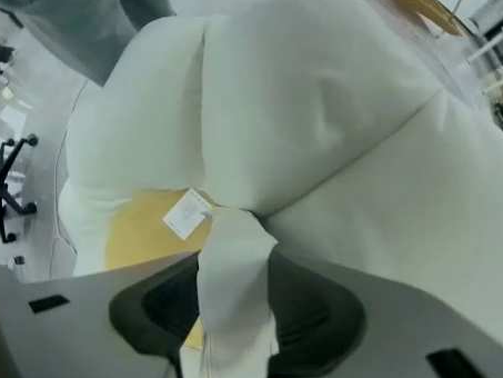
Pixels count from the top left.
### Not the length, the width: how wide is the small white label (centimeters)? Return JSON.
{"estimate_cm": 6}

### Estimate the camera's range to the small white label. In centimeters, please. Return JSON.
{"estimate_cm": 33}

